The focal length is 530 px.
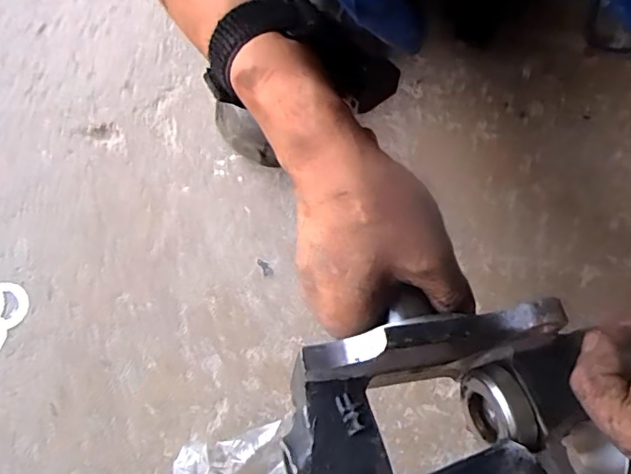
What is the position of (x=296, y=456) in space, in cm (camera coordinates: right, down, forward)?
(-0.8, 9.7, 23.6)

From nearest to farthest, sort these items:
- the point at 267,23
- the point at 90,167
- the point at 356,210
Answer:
the point at 356,210, the point at 267,23, the point at 90,167

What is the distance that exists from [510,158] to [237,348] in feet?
0.958

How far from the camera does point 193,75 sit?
50.9 centimetres

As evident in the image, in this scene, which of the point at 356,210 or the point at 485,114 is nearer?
the point at 356,210

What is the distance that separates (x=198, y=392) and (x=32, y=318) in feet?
0.515

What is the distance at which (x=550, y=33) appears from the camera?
0.490m

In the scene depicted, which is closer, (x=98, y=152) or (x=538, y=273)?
(x=538, y=273)

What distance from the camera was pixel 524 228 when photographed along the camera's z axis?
18.18 inches

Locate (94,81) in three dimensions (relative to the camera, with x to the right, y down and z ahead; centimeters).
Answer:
(-20.9, -14.8, 51.6)

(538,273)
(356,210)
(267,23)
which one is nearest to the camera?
(356,210)

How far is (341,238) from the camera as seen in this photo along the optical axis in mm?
253

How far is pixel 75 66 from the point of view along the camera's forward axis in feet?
1.705

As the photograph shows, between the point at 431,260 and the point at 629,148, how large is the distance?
1.052ft

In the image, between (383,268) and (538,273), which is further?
(538,273)

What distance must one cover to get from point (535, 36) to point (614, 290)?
0.243 meters

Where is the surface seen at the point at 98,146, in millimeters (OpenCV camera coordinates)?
(-199, -83, 498)

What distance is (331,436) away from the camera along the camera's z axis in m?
0.238

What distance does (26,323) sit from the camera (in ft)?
1.508

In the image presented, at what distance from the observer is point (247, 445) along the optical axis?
1.350 ft

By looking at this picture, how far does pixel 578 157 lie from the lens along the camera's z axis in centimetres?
46.6

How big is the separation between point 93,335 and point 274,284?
0.156m

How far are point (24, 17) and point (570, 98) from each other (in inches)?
20.80
